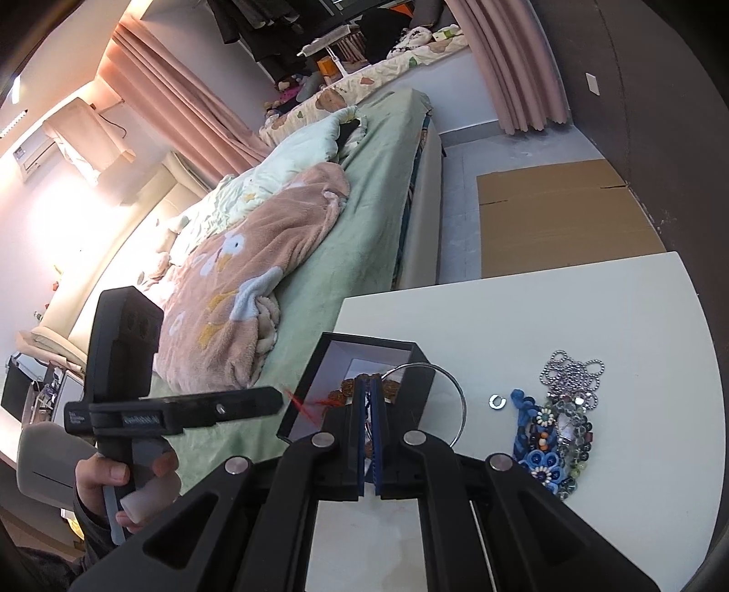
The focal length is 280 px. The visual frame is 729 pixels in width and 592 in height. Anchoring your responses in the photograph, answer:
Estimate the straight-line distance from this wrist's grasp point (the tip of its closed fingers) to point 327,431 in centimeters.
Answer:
4.4

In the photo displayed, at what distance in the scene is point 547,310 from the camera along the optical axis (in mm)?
229

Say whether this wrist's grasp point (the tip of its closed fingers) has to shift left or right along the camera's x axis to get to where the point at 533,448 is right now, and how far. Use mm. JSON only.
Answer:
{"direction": "right", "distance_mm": 125}

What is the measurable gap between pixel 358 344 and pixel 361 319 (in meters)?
0.09

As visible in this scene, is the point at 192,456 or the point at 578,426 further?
the point at 192,456

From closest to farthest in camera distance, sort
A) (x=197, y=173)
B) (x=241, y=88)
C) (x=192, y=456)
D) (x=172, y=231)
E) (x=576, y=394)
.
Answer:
(x=576, y=394), (x=192, y=456), (x=172, y=231), (x=241, y=88), (x=197, y=173)

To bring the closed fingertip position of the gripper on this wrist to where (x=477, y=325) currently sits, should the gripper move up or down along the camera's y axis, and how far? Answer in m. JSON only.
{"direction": "up", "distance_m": 0.023}

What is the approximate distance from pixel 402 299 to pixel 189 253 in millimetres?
1172

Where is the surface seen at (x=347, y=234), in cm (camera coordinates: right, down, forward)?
(-3.2, -14.6, 51.5)

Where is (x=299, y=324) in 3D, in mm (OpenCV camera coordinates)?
(-98, 19, 419)

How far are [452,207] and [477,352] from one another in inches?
40.45

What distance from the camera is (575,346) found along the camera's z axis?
0.20m

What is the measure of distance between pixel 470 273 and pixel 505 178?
1.875 feet

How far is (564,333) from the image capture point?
0.683 ft

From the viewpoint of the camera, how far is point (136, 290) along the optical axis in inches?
6.23

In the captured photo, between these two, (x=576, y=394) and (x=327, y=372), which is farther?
(x=327, y=372)

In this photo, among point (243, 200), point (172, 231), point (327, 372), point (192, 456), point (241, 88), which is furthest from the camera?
point (241, 88)

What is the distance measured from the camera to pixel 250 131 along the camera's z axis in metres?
1.62

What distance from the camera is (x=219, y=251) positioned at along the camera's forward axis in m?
0.58

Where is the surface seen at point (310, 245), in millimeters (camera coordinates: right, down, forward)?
(-105, -129, 527)

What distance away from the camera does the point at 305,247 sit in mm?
523

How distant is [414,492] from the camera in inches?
2.56

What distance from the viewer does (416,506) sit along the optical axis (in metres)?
0.19

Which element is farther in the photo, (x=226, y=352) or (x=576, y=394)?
(x=226, y=352)

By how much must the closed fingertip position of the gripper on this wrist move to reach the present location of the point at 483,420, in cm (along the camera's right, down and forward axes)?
(10.0, 5.6, 8.1)

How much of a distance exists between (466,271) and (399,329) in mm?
670

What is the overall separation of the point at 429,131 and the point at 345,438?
1405 mm
